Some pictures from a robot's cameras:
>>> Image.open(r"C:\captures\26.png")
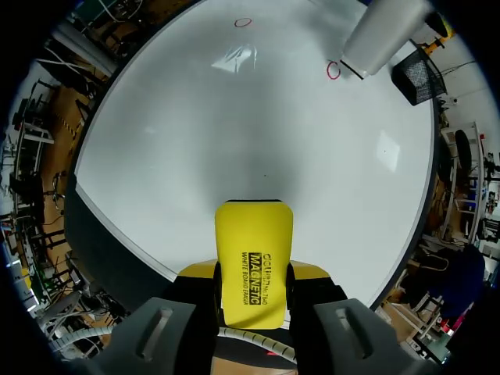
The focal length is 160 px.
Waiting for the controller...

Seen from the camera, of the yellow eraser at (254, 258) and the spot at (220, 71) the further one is the spot at (220, 71).
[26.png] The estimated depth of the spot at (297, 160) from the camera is seventeen centimetres.
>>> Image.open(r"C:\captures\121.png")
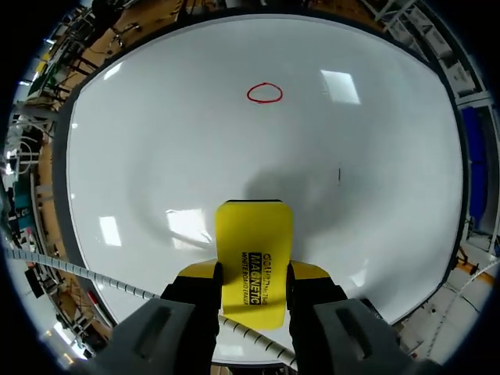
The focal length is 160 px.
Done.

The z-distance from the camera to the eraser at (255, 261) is ten centimetres.
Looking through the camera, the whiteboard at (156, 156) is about fifteen centimetres away.
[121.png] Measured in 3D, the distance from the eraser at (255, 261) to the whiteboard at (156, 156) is fourteen centimetres.
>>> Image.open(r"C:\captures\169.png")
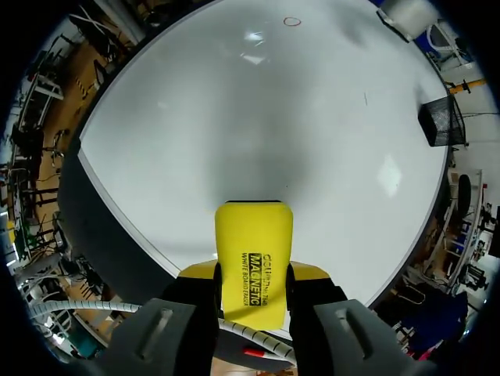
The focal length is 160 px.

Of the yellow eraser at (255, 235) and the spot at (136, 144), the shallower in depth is the yellow eraser at (255, 235).
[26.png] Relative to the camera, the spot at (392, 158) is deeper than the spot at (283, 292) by seven centimetres.
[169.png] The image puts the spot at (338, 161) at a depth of seventeen centimetres.
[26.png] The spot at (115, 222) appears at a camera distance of seventeen centimetres.
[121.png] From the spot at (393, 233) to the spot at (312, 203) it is fourteen centimetres.
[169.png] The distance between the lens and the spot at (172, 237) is seventeen centimetres.
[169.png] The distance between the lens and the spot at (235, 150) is sixteen centimetres.
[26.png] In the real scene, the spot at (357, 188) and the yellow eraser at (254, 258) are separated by fifteen centimetres, point to point.
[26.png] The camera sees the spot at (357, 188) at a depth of eighteen centimetres.
